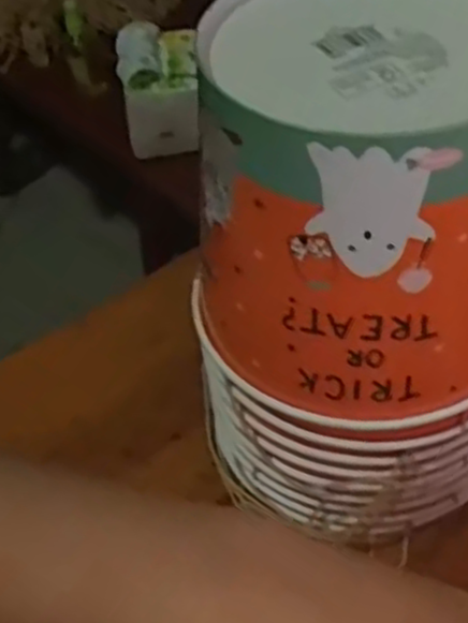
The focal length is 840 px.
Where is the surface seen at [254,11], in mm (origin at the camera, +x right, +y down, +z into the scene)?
(8, -119, 335)

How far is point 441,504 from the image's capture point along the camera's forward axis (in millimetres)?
409

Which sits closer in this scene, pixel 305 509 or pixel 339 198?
pixel 339 198

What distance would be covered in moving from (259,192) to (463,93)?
79mm

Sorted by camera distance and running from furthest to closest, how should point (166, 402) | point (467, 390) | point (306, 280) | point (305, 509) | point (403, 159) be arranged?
1. point (166, 402)
2. point (305, 509)
3. point (467, 390)
4. point (306, 280)
5. point (403, 159)

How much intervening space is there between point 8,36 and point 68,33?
261 millimetres

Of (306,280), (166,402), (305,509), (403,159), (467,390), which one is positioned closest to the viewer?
(403,159)

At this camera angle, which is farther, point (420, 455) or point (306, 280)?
point (420, 455)

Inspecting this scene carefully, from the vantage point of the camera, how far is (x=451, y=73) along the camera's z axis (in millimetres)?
305

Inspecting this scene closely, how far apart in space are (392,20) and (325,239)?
10.2 cm

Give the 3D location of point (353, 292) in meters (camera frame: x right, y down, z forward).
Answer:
(0.044, -0.007, 0.311)

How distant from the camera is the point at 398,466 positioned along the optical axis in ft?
1.219

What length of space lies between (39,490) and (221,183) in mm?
130

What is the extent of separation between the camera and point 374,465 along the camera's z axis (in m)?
0.373

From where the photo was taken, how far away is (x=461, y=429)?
0.368 m

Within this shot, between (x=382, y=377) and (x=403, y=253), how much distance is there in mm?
61

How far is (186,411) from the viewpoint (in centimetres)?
48.6

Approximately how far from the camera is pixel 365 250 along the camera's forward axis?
299 mm

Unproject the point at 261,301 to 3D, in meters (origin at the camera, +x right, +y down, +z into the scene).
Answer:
(0.011, -0.004, 0.334)

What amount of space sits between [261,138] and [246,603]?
151 millimetres

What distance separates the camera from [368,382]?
1.112ft

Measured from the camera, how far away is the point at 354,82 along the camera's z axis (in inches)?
12.13

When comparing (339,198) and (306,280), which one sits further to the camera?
(306,280)
